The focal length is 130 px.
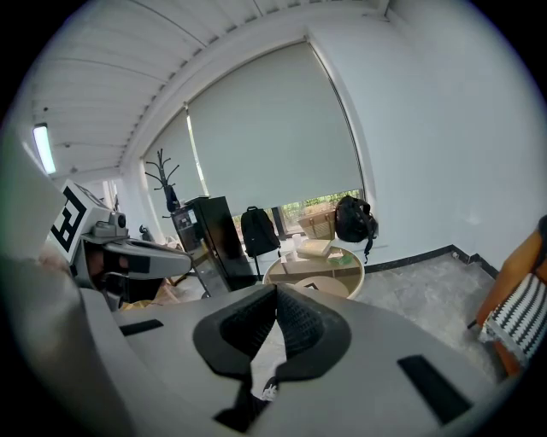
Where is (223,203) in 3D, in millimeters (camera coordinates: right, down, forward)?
(-520, -167, 1199)

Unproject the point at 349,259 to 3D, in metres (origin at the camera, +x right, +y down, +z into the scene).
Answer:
(0.435, 0.229, 0.696)

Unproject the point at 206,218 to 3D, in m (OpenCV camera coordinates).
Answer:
(-0.560, -0.021, 0.952)

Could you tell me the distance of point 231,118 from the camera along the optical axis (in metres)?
1.181

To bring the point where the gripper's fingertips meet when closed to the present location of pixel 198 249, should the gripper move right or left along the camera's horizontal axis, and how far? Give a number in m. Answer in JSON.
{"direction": "left", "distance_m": 0.673}

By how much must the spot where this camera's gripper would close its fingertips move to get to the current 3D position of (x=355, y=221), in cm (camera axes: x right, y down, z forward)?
(57.2, -4.8, 74.7)

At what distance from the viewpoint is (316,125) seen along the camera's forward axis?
100.5cm

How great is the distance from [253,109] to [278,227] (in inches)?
51.78

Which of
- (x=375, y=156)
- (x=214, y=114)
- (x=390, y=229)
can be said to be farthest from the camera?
(x=214, y=114)

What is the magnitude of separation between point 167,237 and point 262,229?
2254mm

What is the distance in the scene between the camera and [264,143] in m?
1.182

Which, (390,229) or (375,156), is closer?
(375,156)

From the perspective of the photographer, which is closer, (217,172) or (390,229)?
(390,229)

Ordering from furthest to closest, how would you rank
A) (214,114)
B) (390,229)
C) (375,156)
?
(214,114)
(390,229)
(375,156)

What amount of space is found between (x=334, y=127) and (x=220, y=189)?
4.586 ft

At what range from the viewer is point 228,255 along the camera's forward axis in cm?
113.2

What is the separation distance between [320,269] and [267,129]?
1.330m

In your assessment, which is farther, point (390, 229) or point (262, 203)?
point (262, 203)

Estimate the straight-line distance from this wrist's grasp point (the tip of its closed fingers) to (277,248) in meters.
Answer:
1.184

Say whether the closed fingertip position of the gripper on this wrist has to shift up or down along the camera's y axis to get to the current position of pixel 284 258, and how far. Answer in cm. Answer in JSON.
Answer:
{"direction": "down", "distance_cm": 24.0}

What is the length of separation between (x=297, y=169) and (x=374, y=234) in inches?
35.40

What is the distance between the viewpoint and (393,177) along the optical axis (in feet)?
2.500

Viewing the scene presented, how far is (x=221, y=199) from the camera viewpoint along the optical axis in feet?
3.881

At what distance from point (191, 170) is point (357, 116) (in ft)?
6.373

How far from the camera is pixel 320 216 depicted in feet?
3.615

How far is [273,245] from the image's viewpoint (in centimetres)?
126.5

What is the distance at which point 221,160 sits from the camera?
1360mm
